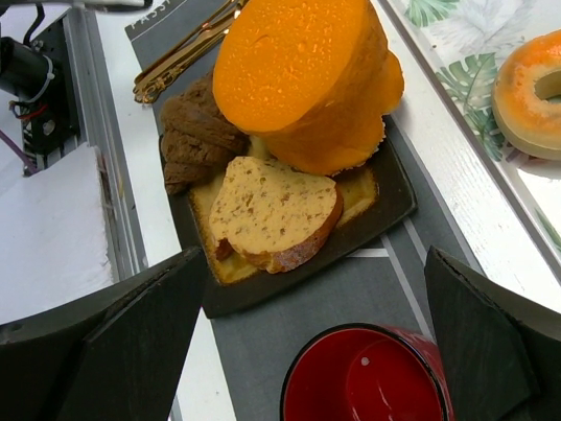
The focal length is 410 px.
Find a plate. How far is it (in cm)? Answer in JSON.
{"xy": [396, 202], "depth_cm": 29.0}
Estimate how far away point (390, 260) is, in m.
0.299
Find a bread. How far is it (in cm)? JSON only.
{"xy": [275, 212], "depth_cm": 30.8}
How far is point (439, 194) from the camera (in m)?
0.295
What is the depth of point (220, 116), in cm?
33.5
